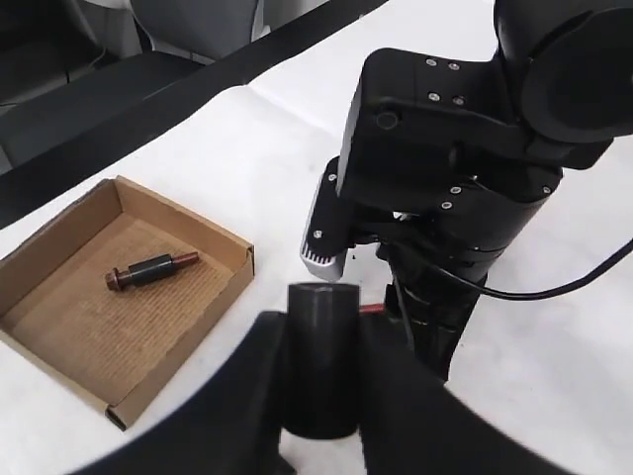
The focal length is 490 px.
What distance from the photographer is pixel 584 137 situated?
0.19m

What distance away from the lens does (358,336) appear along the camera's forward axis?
0.11m

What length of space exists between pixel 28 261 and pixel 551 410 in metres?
0.41

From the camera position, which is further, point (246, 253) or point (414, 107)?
point (246, 253)

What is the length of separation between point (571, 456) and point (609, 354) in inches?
3.51

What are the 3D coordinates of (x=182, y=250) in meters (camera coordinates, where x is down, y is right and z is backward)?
(0.030, -0.119, -0.430)

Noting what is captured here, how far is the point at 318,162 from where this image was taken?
50.7 cm

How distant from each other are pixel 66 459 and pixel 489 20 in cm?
70.5

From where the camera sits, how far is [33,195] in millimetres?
477

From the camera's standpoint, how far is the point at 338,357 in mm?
105

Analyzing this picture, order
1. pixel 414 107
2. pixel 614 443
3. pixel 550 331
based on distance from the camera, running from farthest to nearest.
1. pixel 550 331
2. pixel 614 443
3. pixel 414 107

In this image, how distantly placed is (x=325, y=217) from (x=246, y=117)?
0.31 meters

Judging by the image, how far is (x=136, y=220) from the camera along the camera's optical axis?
1.479 feet

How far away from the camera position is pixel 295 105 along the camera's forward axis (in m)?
0.57

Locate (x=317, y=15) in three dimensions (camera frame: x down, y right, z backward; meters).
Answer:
(-0.292, 0.001, -0.712)

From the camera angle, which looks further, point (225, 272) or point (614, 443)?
point (225, 272)

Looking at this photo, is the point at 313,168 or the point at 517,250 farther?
the point at 313,168

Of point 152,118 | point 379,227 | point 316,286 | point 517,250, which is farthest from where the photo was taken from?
point 152,118

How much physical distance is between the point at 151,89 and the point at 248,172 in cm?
70.5

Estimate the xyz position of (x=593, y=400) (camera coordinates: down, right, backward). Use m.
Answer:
(0.131, 0.196, -0.349)

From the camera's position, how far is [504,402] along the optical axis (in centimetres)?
34.8

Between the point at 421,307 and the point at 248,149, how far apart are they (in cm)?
29.3

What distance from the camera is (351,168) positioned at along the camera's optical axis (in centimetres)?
21.8
